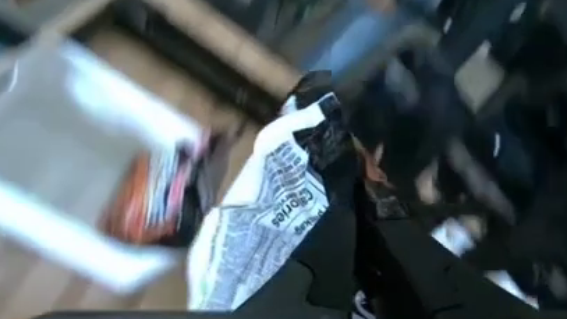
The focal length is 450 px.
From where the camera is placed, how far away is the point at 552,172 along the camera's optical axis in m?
0.25

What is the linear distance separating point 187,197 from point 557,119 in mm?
276

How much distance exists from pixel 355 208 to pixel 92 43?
50.4 centimetres

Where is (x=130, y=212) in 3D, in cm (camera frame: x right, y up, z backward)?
(-12.8, -4.4, -39.4)

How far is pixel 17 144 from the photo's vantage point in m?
0.41

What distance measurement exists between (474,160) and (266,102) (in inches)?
16.53

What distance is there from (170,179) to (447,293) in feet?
1.17

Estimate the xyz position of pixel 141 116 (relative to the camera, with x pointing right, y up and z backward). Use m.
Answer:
(-0.137, 0.043, -0.452)

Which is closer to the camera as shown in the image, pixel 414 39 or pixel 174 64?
pixel 414 39

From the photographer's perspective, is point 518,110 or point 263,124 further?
point 263,124

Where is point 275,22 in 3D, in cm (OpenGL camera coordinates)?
(-3.9, 71.9, -236.7)

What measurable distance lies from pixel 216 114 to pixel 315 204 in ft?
1.61

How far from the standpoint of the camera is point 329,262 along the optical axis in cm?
7.3

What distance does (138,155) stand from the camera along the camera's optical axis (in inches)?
18.16

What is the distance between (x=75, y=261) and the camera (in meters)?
0.38

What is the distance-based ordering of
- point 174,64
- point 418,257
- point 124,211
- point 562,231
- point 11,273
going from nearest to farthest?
point 418,257, point 562,231, point 11,273, point 124,211, point 174,64

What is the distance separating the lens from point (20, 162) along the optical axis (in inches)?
15.77

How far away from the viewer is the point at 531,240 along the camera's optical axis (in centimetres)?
25.2

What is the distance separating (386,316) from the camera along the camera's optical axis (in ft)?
0.27

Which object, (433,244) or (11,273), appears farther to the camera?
(11,273)

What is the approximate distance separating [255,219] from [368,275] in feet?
0.12

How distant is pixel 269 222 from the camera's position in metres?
0.12

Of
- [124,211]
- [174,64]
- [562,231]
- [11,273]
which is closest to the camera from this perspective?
[562,231]
